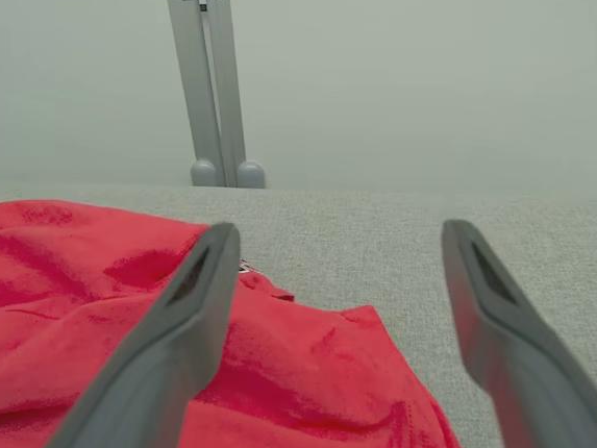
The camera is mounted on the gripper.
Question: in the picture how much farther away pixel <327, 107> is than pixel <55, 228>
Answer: Around 16.2 inches

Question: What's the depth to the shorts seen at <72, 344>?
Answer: Around 8.8 inches

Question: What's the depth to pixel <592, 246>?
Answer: Around 13.8 inches

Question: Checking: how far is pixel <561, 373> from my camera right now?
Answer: Around 2.8 inches

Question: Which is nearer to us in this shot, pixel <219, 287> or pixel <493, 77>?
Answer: Pixel <219, 287>

